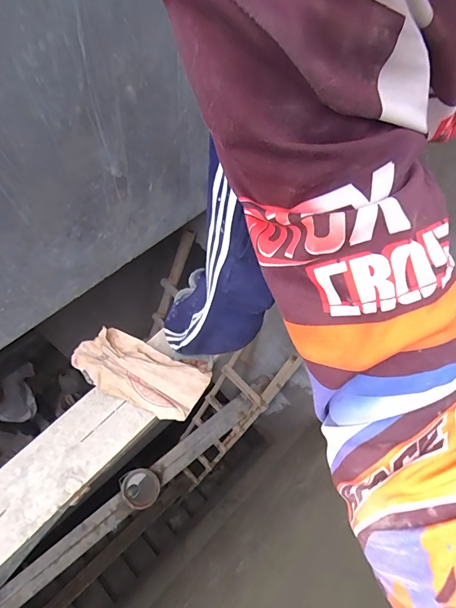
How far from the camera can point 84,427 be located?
107.5cm

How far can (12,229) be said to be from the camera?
2.877ft

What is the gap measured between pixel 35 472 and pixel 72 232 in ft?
2.230

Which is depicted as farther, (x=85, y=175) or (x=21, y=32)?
(x=85, y=175)

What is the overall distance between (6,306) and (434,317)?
3.794 feet

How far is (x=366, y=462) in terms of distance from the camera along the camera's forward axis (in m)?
0.185

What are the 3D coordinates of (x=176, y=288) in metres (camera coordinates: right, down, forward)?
(-0.399, -0.117, 2.807)

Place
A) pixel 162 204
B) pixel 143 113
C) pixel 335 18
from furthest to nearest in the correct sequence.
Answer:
pixel 162 204, pixel 143 113, pixel 335 18

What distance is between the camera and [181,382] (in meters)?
1.094

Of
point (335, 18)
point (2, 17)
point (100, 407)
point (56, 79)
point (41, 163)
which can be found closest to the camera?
point (335, 18)

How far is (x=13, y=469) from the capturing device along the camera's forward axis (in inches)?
39.57

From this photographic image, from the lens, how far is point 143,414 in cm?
110.3

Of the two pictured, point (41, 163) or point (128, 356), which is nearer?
point (41, 163)

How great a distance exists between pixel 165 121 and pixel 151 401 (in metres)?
0.809

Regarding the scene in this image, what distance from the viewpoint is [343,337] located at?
172mm

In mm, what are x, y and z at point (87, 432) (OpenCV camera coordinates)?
(-414, 380, 1069)

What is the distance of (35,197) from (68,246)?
214mm

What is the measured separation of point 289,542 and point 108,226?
1.163 m

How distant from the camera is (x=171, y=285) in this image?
9.066ft

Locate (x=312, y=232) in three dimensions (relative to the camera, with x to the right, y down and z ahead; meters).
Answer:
(0.037, -0.031, 0.159)

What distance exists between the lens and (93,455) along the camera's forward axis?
1.038 metres

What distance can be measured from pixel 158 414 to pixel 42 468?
13.41 inches

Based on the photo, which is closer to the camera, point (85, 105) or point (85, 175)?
point (85, 105)
